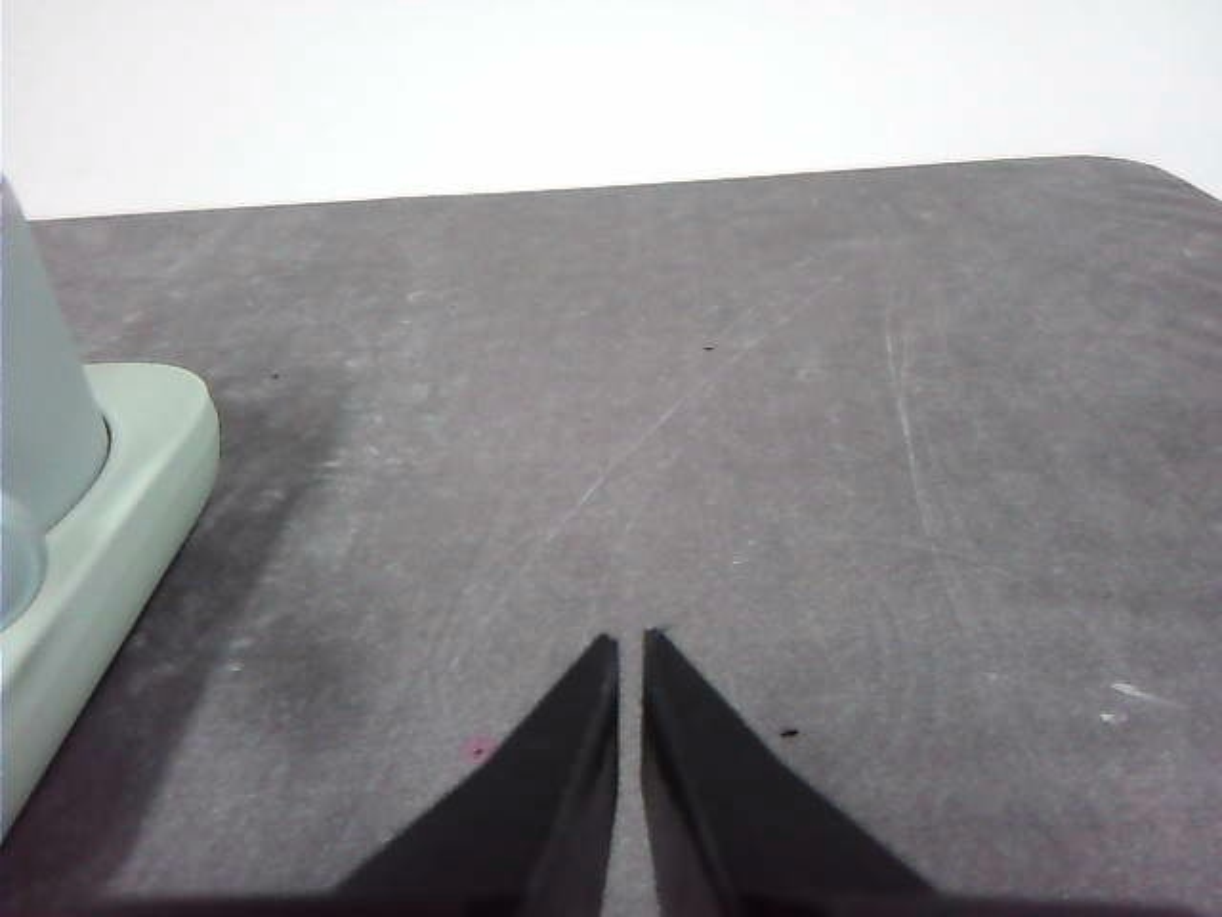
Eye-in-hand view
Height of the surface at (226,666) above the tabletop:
0.000 metres
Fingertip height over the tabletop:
0.114 metres
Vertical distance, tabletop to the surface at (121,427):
0.056 metres
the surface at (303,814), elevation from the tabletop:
0.000 metres
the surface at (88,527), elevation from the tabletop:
0.054 metres
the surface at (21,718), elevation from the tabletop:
0.044 metres
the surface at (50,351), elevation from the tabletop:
0.097 metres
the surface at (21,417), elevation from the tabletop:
0.088 metres
